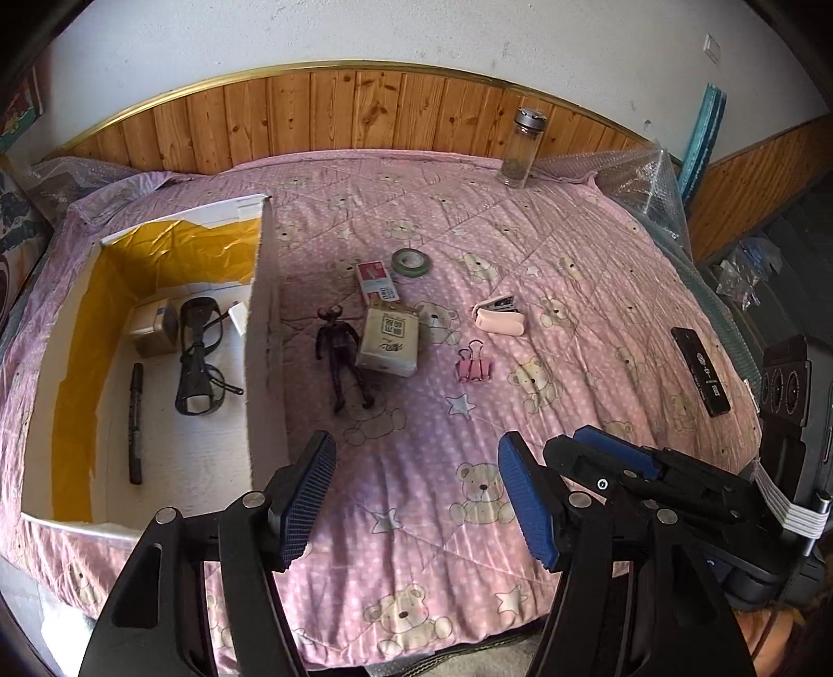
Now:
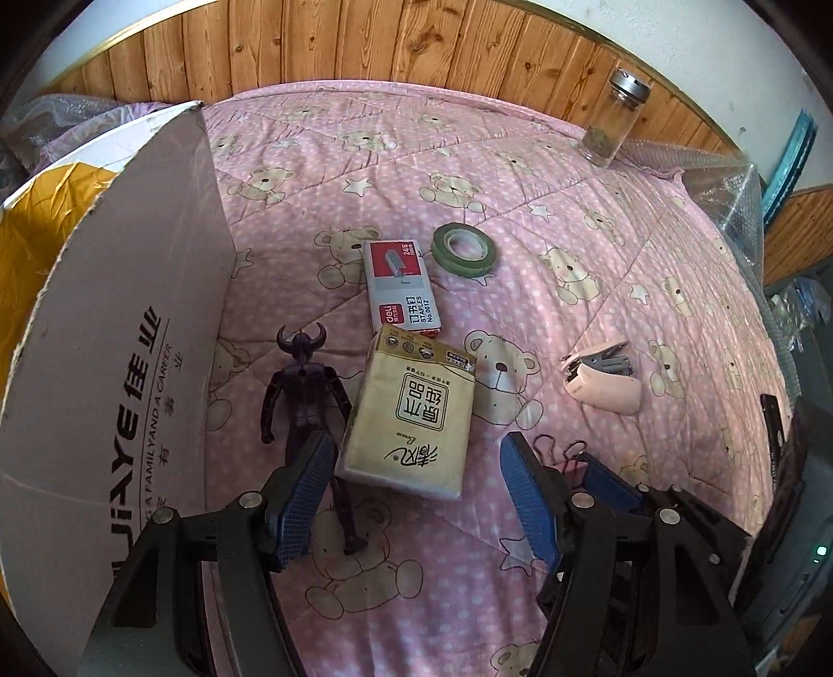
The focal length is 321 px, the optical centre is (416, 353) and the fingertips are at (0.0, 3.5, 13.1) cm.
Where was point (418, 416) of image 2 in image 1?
[391, 332]
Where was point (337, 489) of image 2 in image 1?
[357, 373]
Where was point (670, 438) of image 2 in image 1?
[561, 350]
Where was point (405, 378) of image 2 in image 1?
[384, 317]
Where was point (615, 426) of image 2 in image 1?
[512, 342]
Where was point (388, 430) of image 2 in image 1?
[378, 337]
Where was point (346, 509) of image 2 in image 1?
[363, 383]
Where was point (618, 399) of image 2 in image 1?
[509, 326]
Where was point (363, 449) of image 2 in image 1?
[368, 344]
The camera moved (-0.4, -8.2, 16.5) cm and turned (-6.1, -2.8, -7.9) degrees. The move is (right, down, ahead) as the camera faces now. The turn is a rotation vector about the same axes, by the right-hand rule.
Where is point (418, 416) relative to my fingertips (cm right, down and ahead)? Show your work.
In image 1: (391, 332)
Lens distortion: small
With the camera's turn undone = (391, 332) rotated by (6.1, 2.8, 7.9) degrees = (412, 295)
Disparity in y = 295 − 416 = -121 px
Pixels from centre = 295 − 353 = -58 px
Depth = (focal length × move down − pixels from centre × move ahead) ÷ disparity = (321 × (-8.2) − (-58) × 16.5) ÷ (-121) = (-2632.2 − (-957)) ÷ (-121) = -1675.2 ÷ (-121) = 13.8 cm
Right of the camera = (x − centre x) × depth ÷ focal length = (418 − 416) × 13.8 ÷ 321 = 0.1 cm
Down from the camera = (y − centre y) × depth ÷ focal length = (416 − 353) × 13.8 ÷ 321 = 2.7 cm
Offset = (right, down, depth) − fingertips = (0.1, 2.7, 13.8) − (0.0, 3.5, 13.1) = (0.1, -0.8, 0.7) cm
If I closed now, would that point be between the fingertips? maybe
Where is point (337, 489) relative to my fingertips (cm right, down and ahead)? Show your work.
In image 1: (357, 373)
Lens distortion: small
With the camera's turn undone = (357, 373) rotated by (6.1, 2.8, 7.9) degrees = (373, 332)
Disparity in y = 332 − 489 = -157 px
Pixels from centre = 332 − 353 = -21 px
Depth = (focal length × move down − pixels from centre × move ahead) ÷ disparity = (321 × (-8.2) − (-21) × 16.5) ÷ (-157) = (-2632.2 − (-346.5)) ÷ (-157) = -2285.7 ÷ (-157) = 14.6 cm
Right of the camera ≈ -3.9 cm
Down from the camera ≈ 6.7 cm
Offset = (right, down, depth) − fingertips = (-3.9, 6.7, 14.6) − (0.0, 3.5, 13.1) = (-3.9, 3.2, 1.5) cm
If I closed now, would that point be between the fingertips? no
